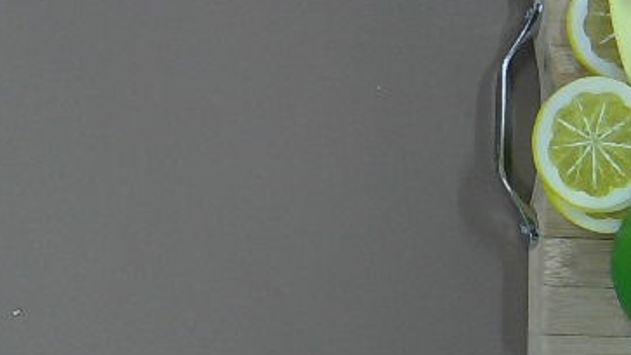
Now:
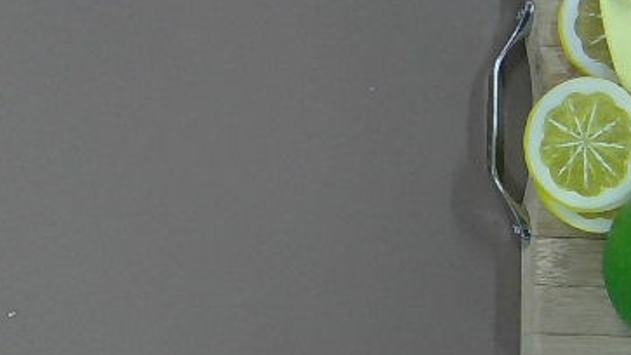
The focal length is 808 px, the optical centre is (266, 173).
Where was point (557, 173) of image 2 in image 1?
[565, 173]
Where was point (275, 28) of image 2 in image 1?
[282, 26]
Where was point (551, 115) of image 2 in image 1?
[560, 115]
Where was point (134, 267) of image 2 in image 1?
[139, 265]
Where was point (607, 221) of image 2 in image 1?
[616, 222]
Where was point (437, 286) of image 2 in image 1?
[443, 286]
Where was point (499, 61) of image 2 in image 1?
[507, 60]
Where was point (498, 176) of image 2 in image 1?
[505, 176]
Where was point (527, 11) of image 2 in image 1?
[536, 10]
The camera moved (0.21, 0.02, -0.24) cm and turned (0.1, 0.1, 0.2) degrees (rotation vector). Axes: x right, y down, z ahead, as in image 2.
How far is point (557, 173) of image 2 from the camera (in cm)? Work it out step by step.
Match in image 1: (565, 173)
Lens distortion: small
Without the rotation = (565, 173) rotated by (-0.1, -0.1, -0.2) degrees = (563, 173)
Disparity in x = 563 − 557 = 6 px, too small to triangulate
Depth by eye ≈ 35.8 cm
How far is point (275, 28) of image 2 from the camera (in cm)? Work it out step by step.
Match in image 1: (282, 26)
Lens distortion: small
Without the rotation = (282, 26) rotated by (-0.1, -0.1, -0.2) degrees = (280, 27)
Disparity in x = 280 − 275 = 5 px, too small to triangulate
Depth by eye ≈ 38.4 cm
